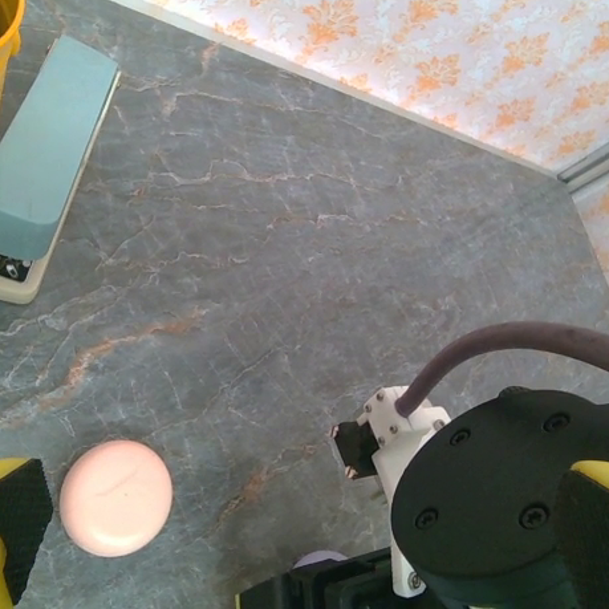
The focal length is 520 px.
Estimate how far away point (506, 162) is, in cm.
64.6
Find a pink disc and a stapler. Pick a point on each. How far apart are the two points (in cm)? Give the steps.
Pink disc: pixel (118, 488), depth: about 23.0 cm
Stapler: pixel (24, 194), depth: about 21.3 cm
Gap in the image plane: about 13.2 cm
Depth gap = 23.0 - 21.3 = 1.7 cm
Distance = sqrt(gap in the image plane^2 + depth gap^2) = sqrt(13.2^2 + 1.7^2) = 13.3 cm
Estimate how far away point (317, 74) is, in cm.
51.0
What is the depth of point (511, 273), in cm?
54.3
